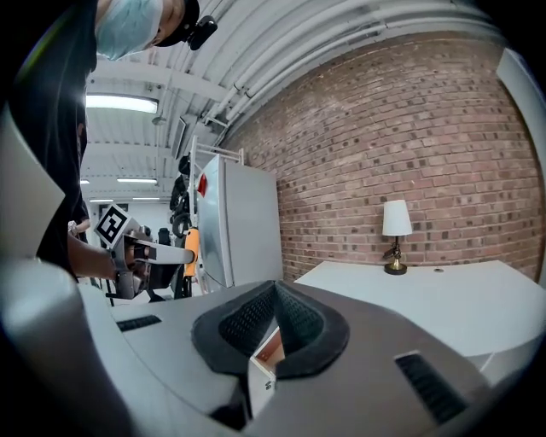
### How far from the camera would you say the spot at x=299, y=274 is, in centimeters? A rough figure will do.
107

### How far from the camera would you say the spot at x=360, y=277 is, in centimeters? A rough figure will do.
57

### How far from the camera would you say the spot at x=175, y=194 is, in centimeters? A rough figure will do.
183

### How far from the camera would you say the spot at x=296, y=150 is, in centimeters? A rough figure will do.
106

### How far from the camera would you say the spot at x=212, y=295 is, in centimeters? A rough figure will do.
7

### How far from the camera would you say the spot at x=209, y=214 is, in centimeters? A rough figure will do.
84

